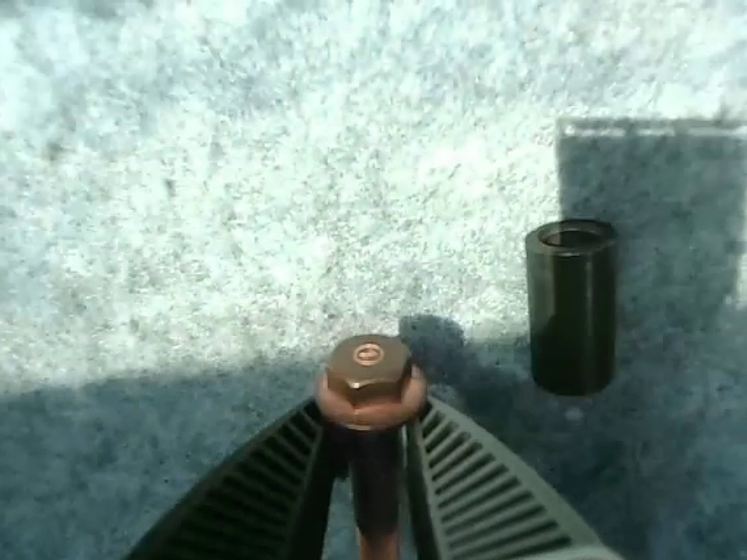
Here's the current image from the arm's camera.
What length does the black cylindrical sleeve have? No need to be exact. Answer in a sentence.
In the real world, the longest dimension of the black cylindrical sleeve is about 4 cm.
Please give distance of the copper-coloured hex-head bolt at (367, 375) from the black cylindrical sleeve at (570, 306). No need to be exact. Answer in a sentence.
The Euclidean distance from the copper-coloured hex-head bolt to the black cylindrical sleeve measures 4 cm.
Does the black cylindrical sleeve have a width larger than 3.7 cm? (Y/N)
N
